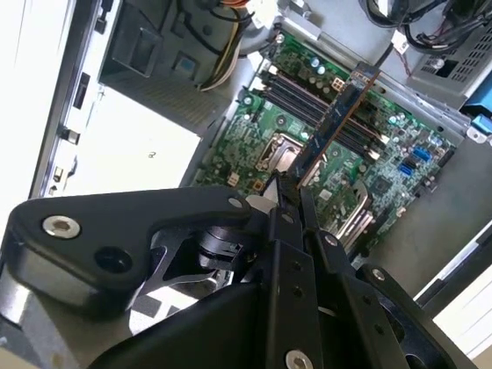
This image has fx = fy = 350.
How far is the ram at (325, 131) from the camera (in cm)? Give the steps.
Physical span ≈ 6.1 cm
Edge pixels: (295, 178), (370, 65)
Span in the image = sqrt((370 - 295)^2 + (178 - 65)^2) = 136 px
Depth = focal length * physical span / span in the image = 350 * 6.1 / 136 = 15.7 cm
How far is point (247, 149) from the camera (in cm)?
41.6
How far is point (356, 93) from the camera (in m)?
0.156
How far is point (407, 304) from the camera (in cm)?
10.5
